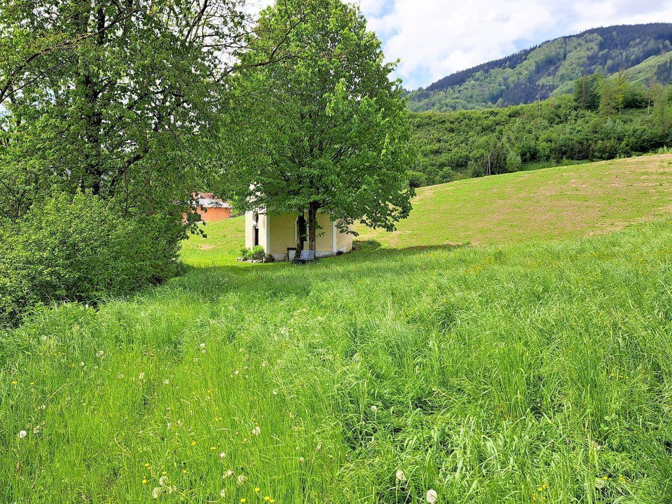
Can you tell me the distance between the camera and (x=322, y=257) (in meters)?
25.8

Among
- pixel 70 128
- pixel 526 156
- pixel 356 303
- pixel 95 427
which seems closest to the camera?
pixel 95 427

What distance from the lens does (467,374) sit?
3.32 m

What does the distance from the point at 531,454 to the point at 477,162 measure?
8489cm

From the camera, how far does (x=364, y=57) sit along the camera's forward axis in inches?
741

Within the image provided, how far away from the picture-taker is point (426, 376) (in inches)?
133

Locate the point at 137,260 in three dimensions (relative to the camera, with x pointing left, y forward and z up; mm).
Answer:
(5451, 9263, -238)

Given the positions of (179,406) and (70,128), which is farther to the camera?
(70,128)

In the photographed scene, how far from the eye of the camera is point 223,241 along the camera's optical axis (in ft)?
111

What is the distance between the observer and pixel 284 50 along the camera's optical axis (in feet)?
47.3

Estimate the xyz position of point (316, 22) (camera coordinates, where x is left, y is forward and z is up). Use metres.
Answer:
(0.96, 16.18, 10.69)

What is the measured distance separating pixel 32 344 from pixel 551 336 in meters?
6.54

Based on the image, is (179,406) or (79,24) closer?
(179,406)

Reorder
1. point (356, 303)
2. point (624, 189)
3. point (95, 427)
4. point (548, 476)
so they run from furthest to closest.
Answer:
point (624, 189) > point (356, 303) > point (95, 427) > point (548, 476)

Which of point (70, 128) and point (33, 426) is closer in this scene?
point (33, 426)

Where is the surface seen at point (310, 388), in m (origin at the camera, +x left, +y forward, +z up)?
(0.25, 3.24, -1.28)

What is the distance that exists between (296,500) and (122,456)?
59.2 inches

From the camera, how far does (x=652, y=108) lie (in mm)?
81306

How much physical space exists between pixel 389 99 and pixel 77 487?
2021 centimetres

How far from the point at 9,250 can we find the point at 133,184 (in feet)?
14.8

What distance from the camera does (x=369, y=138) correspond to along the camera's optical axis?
59.5 ft

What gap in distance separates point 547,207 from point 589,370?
3427cm

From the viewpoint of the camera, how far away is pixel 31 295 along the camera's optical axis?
6433 mm
